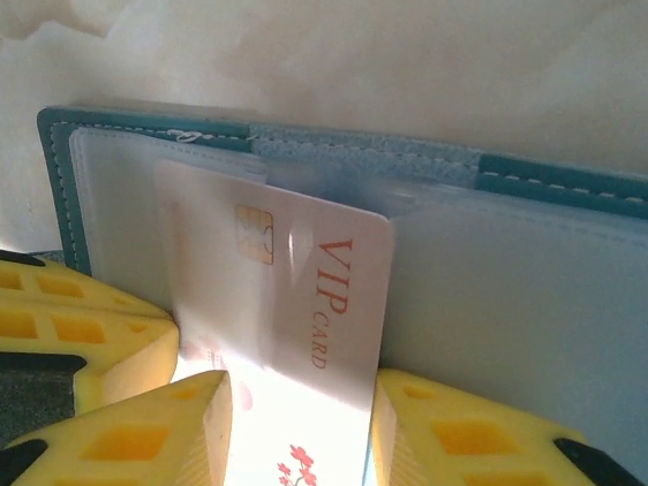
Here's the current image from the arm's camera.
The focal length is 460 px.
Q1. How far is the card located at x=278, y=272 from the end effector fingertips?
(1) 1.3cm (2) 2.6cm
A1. (2) 2.6cm

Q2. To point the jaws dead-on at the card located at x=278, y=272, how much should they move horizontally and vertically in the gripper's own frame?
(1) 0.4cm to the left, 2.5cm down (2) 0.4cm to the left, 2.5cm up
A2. (2) 0.4cm to the left, 2.5cm up

